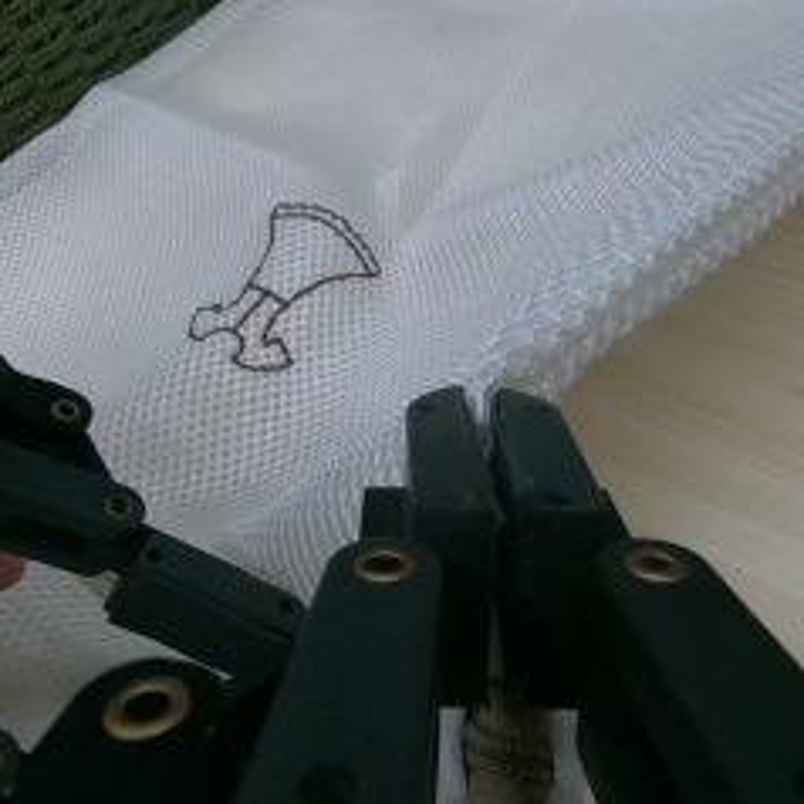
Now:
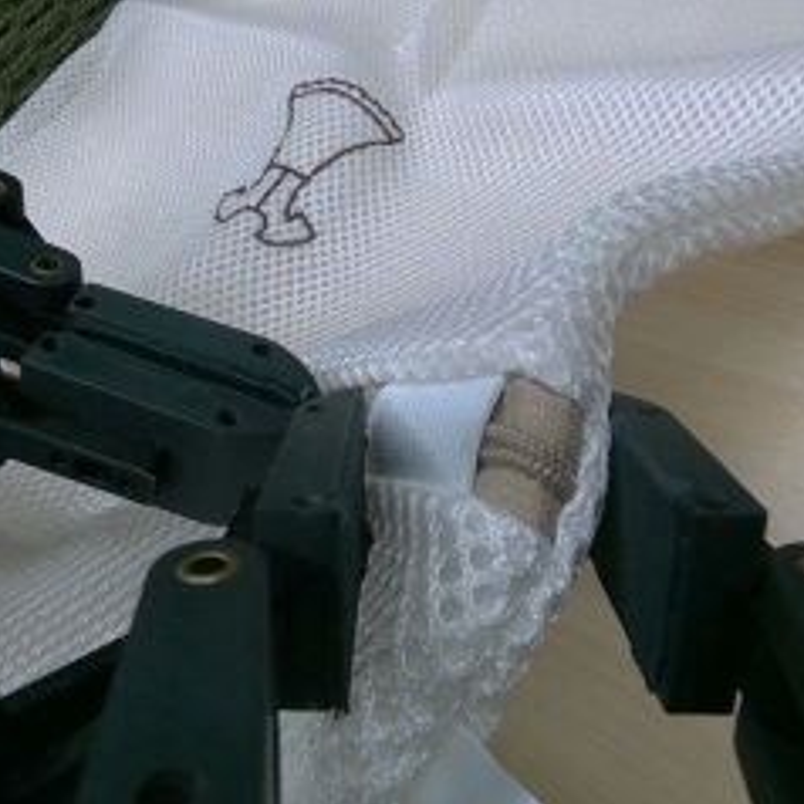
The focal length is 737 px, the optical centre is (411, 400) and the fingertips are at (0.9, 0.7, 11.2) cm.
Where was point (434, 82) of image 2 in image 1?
[412, 222]
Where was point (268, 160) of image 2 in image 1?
[247, 279]
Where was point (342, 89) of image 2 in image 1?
[326, 218]
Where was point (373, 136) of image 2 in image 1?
[352, 269]
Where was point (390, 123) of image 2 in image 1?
[369, 257]
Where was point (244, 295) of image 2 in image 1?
[218, 420]
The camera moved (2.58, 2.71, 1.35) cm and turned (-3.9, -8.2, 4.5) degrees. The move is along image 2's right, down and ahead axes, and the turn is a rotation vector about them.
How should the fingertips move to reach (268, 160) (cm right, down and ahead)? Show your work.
In image 1: (247, 279)
Lens distortion: small
Corrected for the turn = (247, 279) rotated by (3.9, 8.2, -4.5) degrees = (343, 239)
Disparity in y = 239 − 160 = 79 px
Pixels from centre = 239 − 400 = -161 px
Depth = (focal length × move down − pixels from centre × move ahead) / disparity = (737 × 2.71 − (-161) × 1.35) / 79 = (1997.27 − (-217.35)) / 79 = 2214.62 / 79 = 28.0 cm
Right of the camera = (x − centre x) × depth / focal length = (268 − 411) × 28.0 / 737 = -5.4 cm
Down from the camera = (y − centre y) × depth / focal length = (160 − 400) × 28.0 / 737 = -9.1 cm
From the fingertips = (right, down, depth) − fingertips = (-5.4, -9.1, 28.0) − (0.9, 0.7, 11.2) = (-6.3, -9.8, 16.8) cm
Between the fingers? no
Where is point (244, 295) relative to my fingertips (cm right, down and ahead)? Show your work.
In image 1: (218, 420)
Lens distortion: small
Corrected for the turn = (218, 420) rotated by (3.9, 8.2, -4.5) degrees = (327, 381)
Disparity in y = 381 − 295 = 86 px
Pixels from centre = 381 − 400 = -19 px
Depth = (focal length × move down − pixels from centre × move ahead) / disparity = (737 × 2.71 − (-19) × 1.35) / 86 = (1997.27 − (-25.65)) / 86 = 2022.92 / 86 = 23.5 cm
Right of the camera = (x − centre x) × depth / focal length = (244 − 411) × 23.5 / 737 = -5.3 cm
Down from the camera = (y − centre y) × depth / focal length = (295 − 400) × 23.5 / 737 = -3.3 cm
From the fingertips = (right, down, depth) − fingertips = (-5.3, -3.3, 23.5) − (0.9, 0.7, 11.2) = (-6.2, -4.0, 12.3) cm
Between the fingers? no
